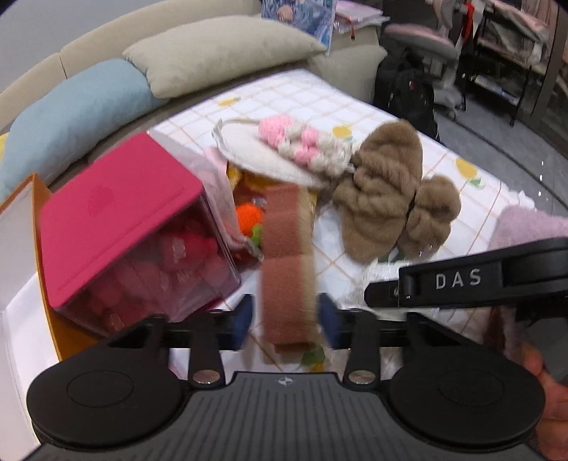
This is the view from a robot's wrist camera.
1. What's the straight distance from pixel <262, 284> over to pixel <489, 332> in cm? A rough figure will do. Reply in plain English.
The direct distance between pixel <262, 284> and pixel <489, 332> works out to 20 cm.
2. Of the small orange crochet toy seen at <248, 216> and the brown sponge seen at <287, 262>, which has the smaller depth? Reply in plain English.
When the small orange crochet toy seen at <248, 216> and the brown sponge seen at <287, 262> are compared by distance to the camera, the closer is the brown sponge.
3. What is the depth value of pixel <413, 216> in cm? A rough figure will do. Reply in plain English.
The estimated depth of pixel <413, 216> from the camera is 20 cm.
4. Tell me how far it is between the small orange crochet toy seen at <248, 216> and the brown sponge seen at <287, 262>. (Unit: cm) A rough figure will do. Reply in plain English.
The real-world distance between the small orange crochet toy seen at <248, 216> and the brown sponge seen at <287, 262> is approximately 8 cm.
5. Could you estimate how far pixel <234, 176> is from the camera in cm? A rough figure will do. Reply in plain English.
Pixel <234, 176> sits 23 cm from the camera.
6. Can you tell me which is farther away, pixel <466, 225> or pixel <489, 332>? Reply in plain English.
Between pixel <466, 225> and pixel <489, 332>, the one lying at greater depth is pixel <466, 225>.
